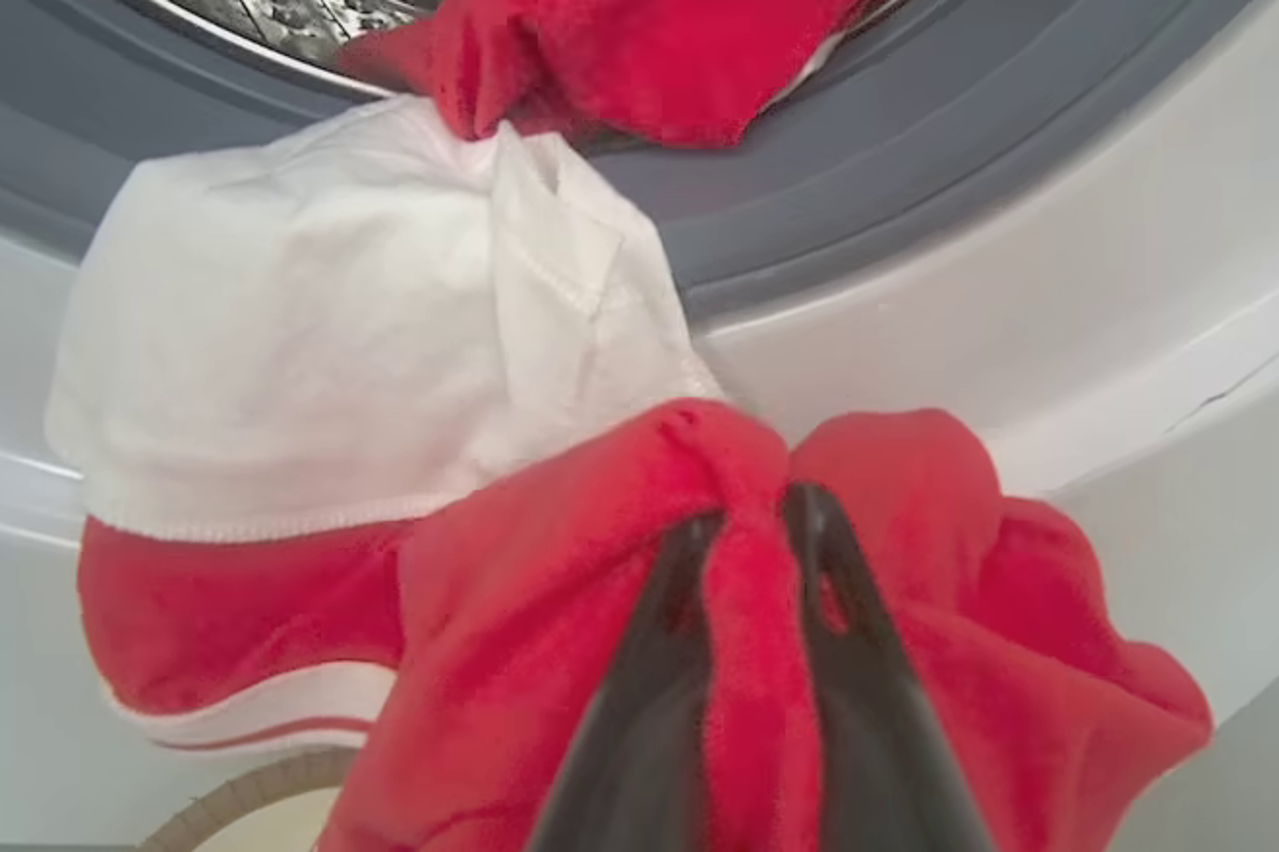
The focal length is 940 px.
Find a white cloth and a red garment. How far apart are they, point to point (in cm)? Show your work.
White cloth: at (372, 306), depth ≈ 19.1 cm
Red garment: at (647, 39), depth ≈ 20.9 cm
Offset across the image ≈ 8.2 cm
Depth offset = 20.9 − 19.1 = 1.8 cm
Straight-line distance = √(offset across the image² + depth offset²) = √(8.2² + 1.8²) = 8.4 cm
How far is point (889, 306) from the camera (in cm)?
22.1
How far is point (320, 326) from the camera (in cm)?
19.0
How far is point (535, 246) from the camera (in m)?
0.19
